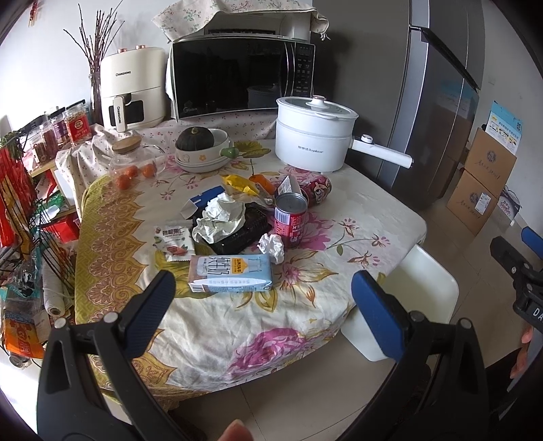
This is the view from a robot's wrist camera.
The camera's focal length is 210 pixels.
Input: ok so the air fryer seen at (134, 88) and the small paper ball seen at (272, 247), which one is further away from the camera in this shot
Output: air fryer
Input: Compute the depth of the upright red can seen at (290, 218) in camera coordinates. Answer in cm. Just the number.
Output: 30.7
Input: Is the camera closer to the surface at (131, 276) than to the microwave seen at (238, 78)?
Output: Yes
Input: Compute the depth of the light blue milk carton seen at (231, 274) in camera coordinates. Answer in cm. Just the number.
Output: 27.7
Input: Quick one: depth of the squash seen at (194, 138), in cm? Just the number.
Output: 48.8
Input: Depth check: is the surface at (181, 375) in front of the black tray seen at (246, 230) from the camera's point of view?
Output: Yes
